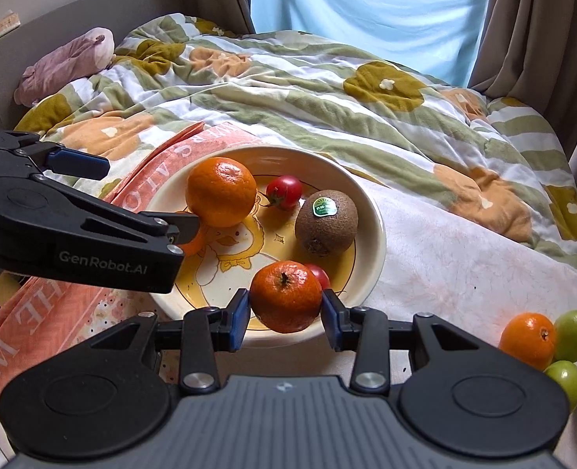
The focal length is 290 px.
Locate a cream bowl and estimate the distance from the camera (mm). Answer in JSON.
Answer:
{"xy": [373, 221], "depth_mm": 236}

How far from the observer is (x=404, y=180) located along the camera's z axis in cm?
57.5

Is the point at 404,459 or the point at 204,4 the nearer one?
the point at 404,459

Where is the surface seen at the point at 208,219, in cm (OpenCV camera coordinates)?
(-6.4, -1.2, 23.2)

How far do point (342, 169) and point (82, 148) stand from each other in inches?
26.16

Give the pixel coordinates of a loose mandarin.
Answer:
(530, 340)

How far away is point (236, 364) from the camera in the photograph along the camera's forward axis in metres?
0.193

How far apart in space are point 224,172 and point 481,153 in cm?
71.4

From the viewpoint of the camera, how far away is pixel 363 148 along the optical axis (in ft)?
2.066

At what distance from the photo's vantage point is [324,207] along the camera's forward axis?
0.739 ft

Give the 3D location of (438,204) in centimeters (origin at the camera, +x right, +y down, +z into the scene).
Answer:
(30.8, -6.0, 54.5)

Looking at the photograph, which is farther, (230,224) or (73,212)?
(230,224)

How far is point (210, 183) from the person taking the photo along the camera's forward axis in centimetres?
22.4

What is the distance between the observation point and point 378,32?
1.104m

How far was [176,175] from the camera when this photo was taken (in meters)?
0.258

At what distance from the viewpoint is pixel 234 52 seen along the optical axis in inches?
37.89

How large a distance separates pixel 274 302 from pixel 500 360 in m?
0.098

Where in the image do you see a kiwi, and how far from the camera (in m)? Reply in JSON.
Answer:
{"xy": [326, 223], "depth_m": 0.218}

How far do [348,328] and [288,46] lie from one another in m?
1.221

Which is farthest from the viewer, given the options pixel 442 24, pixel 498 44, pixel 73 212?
pixel 442 24
